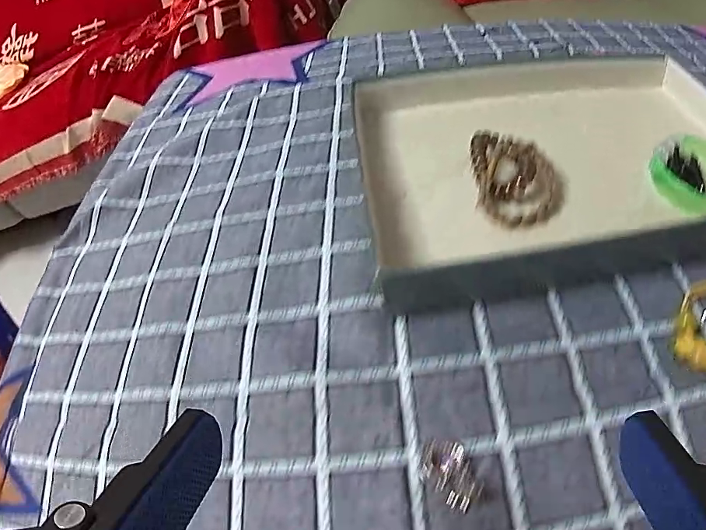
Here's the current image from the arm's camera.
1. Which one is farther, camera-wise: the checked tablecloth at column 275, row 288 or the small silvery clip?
the checked tablecloth
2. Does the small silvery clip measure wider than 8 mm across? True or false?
true
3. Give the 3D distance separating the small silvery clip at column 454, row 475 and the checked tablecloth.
141 mm
